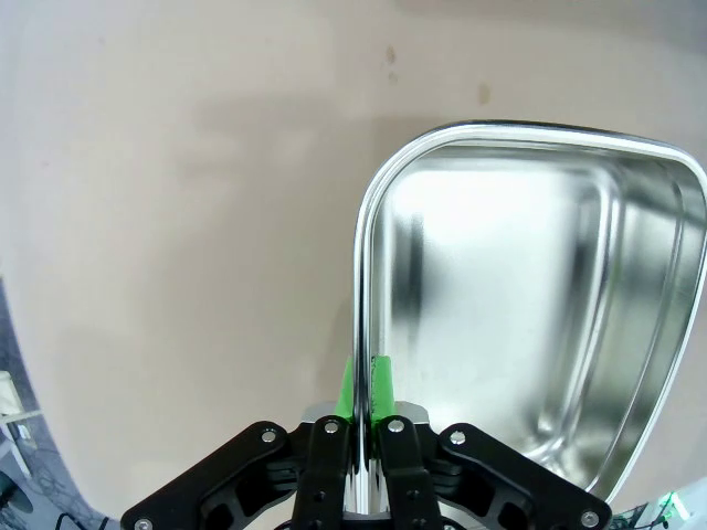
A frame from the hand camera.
depth of point (558,338) - 23.5 centimetres
line length point (674,91) to point (558,338) - 20.4 centimetres
Euclidean point (125,354)–point (444,342) - 22.8 centimetres
